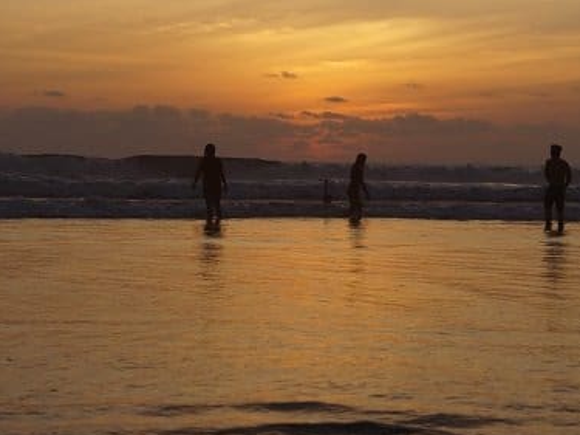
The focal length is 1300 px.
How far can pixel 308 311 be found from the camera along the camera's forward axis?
1361cm

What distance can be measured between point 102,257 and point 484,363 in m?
12.4

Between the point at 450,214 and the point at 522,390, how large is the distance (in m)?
34.3

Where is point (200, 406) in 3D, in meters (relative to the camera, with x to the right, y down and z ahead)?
(-0.57, 1.20, 8.35)

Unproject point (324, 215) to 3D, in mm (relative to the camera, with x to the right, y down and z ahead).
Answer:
(1086, -49, 41614)

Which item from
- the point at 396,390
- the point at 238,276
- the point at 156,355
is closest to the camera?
the point at 396,390

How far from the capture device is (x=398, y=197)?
5664 centimetres

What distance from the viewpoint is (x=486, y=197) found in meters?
56.9

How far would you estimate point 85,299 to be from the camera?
582 inches

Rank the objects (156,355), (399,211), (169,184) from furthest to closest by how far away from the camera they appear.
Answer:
1. (169,184)
2. (399,211)
3. (156,355)

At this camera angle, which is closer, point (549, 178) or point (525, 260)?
point (525, 260)

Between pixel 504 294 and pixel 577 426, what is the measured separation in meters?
7.91

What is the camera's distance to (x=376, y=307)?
1411 cm

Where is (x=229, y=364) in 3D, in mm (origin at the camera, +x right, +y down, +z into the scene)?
(-462, 1126, 10033)

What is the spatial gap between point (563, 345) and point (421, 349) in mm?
1276

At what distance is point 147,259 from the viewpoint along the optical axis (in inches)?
836

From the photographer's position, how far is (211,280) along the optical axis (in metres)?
17.1

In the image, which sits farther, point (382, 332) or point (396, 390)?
point (382, 332)

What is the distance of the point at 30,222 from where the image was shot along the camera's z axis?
34.8 meters

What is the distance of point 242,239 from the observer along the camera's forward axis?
27669 millimetres

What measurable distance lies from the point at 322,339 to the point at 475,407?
128 inches

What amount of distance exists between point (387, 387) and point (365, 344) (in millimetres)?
2160

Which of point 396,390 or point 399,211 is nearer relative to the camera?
point 396,390
